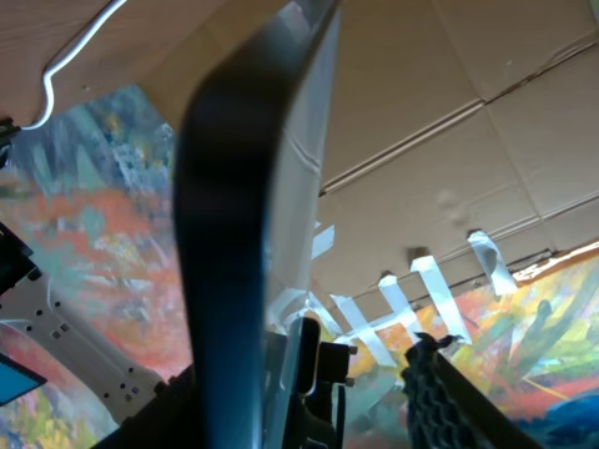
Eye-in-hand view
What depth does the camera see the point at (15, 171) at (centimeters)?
Somewhere near 110.5 centimeters.
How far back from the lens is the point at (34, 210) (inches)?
It's roughly 45.8 inches from the lens.
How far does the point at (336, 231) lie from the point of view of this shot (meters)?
The point at (336, 231) sits about 1.020 meters away.
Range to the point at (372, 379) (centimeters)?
It's 129.2 centimeters away.
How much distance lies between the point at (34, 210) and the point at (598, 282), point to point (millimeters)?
About 1498 millimeters.
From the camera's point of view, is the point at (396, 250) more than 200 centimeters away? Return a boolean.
false
